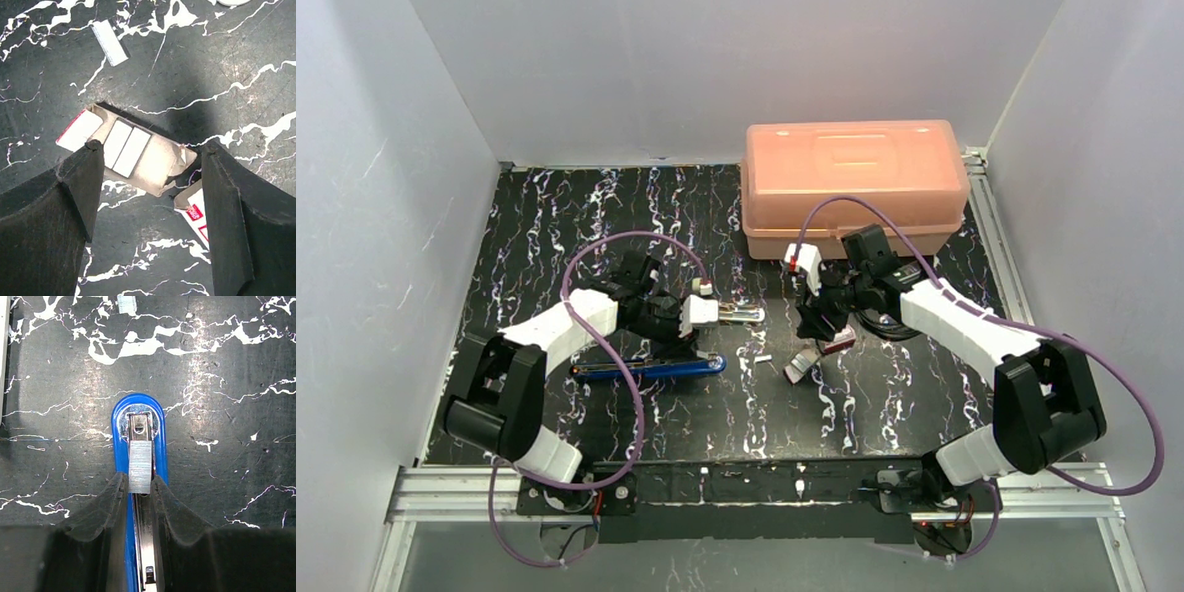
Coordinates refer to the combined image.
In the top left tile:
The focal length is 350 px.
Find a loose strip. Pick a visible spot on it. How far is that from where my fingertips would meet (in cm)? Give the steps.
Where the fingertips would meet: pixel (150, 148), depth ~ 14.9 cm
Loose strip: pixel (110, 42), depth ~ 23.8 cm
Ahead = object depth - fingertip depth = 23.8 - 14.9 = 8.9 cm
Right of the fingertips ~ -3.2 cm
Down from the fingertips ~ -6.1 cm
Distance = sqrt(ahead**2 + right**2 + down**2) = sqrt(8.9**2 + (-3.2)**2 + (-6.1)**2) = 11.3 cm
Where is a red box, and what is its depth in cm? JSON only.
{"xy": [195, 212], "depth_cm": 21.6}
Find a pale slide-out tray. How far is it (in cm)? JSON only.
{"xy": [164, 167], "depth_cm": 23.7}
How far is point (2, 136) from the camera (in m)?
0.25
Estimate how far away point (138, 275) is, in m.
0.25
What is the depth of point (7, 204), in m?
0.08
